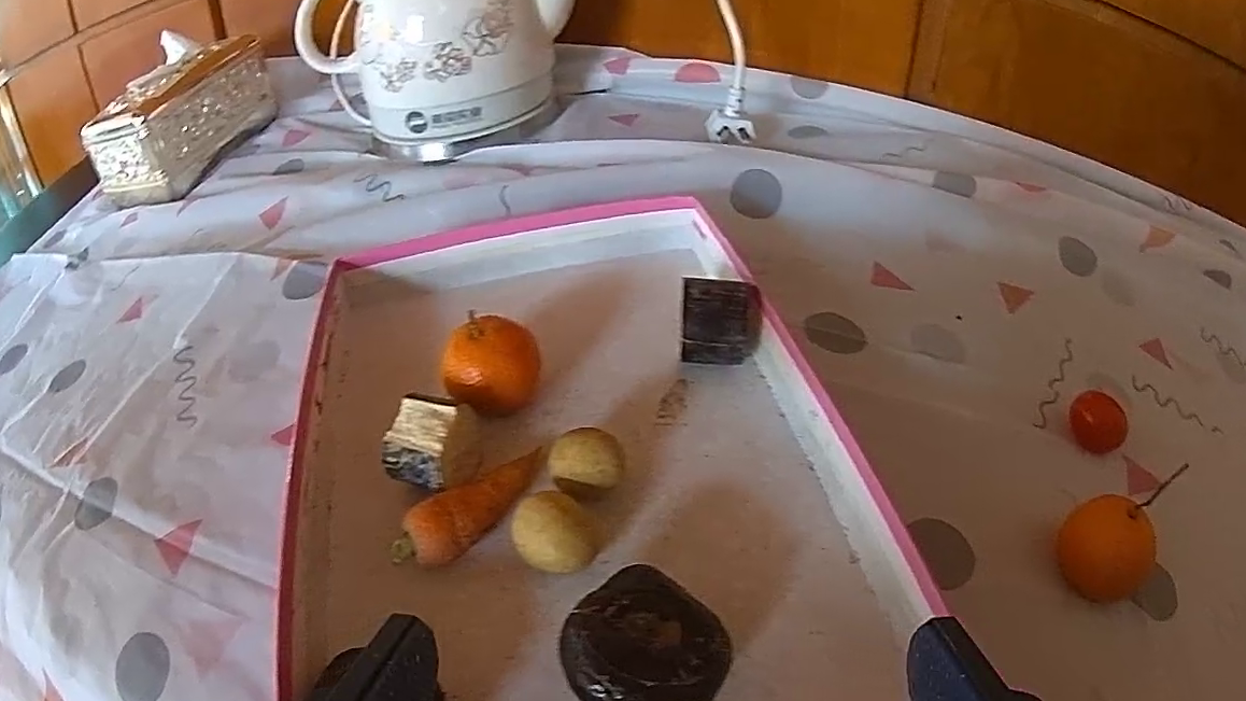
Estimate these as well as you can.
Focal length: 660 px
Because of the small red fruit located at (1098,422), which side of the frame is the risky lane, right or left?
(A) left
(B) right
(B)
Suppose a cable pulls the small red fruit located at (1098,422) and the loose plug toward the lens at the same speed. Does the small red fruit located at (1098,422) arrive first?
(A) yes
(B) no
(A)
Suppose two copies of the small red fruit located at (1098,422) slid sideways at the same speed in opposite directions. Which way, left or right, is the one that exits the photo last going?
(A) right
(B) left
(B)
If something is placed just left of the dark cylinder block located at (722,321) in the picture, is it on the side of the dark cylinder block located at (722,321) that faces the white kettle?
(A) no
(B) yes
(B)
If you moved straight from the lens to each object at the same pace, which trip, to the white kettle or the carrot, would be quicker?
(A) the carrot
(B) the white kettle
(A)
Which is horizontally closer to the image's right edge, the carrot or the dark cylinder block located at (722,321)?
(A) the carrot
(B) the dark cylinder block
(B)
